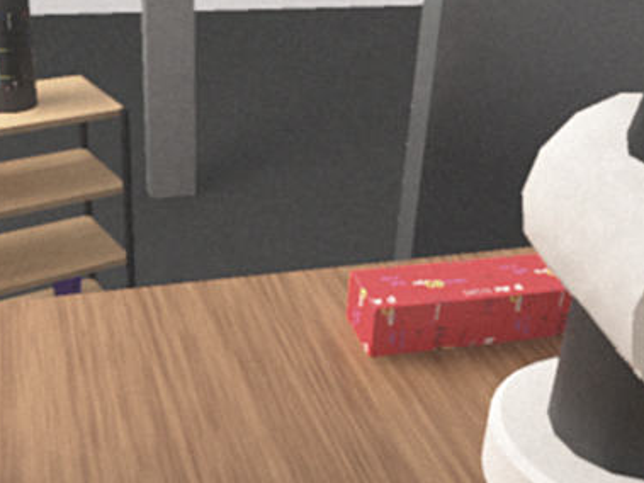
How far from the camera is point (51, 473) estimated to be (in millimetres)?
437

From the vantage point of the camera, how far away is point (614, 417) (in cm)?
40.1

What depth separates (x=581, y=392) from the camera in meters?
0.41

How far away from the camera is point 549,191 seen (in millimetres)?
409

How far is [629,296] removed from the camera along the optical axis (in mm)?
345

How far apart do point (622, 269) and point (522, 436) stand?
4.47 inches

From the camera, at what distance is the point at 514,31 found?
159.3 centimetres

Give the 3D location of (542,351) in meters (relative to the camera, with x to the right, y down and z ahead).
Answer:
(0.131, 0.065, 0.558)

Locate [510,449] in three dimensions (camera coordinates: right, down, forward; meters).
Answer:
(0.085, 0.094, 0.424)

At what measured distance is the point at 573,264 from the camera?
1.275 ft

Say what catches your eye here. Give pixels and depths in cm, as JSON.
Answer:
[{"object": "box", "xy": [456, 305], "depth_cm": 53.9}]

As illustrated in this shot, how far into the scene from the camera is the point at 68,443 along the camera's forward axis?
45.7 centimetres
